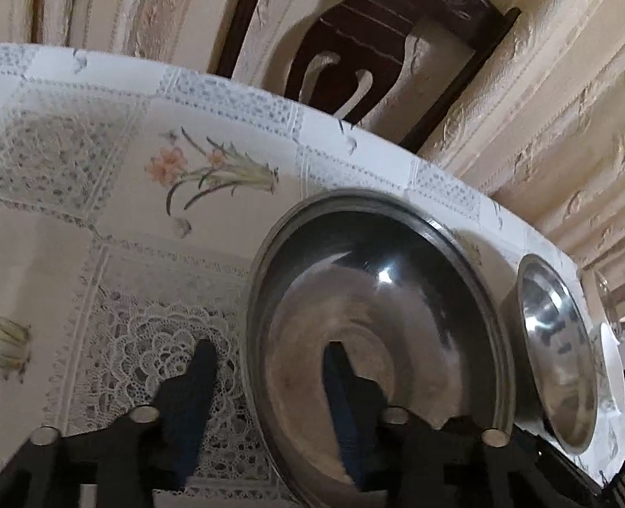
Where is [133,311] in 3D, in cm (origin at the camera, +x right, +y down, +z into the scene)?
(-7.4, 2.4, 12.7)

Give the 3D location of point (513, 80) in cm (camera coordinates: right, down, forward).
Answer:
(29.6, -24.5, 38.4)

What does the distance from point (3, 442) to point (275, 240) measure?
0.133 metres

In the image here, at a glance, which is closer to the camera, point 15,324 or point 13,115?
point 15,324

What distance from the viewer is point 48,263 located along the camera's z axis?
0.380 feet

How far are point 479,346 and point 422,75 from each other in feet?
1.687

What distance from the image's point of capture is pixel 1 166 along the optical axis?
0.393ft

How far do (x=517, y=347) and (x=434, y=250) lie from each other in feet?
0.304

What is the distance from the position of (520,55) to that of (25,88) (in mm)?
547

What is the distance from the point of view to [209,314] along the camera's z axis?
14.5 centimetres

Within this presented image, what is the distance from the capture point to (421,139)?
1.766 feet

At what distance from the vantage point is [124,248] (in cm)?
13.8

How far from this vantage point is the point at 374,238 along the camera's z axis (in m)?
0.173

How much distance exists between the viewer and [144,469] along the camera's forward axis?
0.056 metres

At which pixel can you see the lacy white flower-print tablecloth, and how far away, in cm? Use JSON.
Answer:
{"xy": [44, 173], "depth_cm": 13.2}

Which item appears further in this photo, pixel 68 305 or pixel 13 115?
pixel 13 115

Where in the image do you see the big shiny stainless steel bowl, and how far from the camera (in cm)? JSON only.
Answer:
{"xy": [379, 346], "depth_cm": 17.4}

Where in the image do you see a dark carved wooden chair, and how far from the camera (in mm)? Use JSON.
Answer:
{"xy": [384, 17], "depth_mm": 406}

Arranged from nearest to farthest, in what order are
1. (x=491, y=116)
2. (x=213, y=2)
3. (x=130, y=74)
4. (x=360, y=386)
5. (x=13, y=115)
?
(x=360, y=386) < (x=13, y=115) < (x=130, y=74) < (x=213, y=2) < (x=491, y=116)

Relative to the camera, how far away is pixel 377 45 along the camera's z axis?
0.442 meters
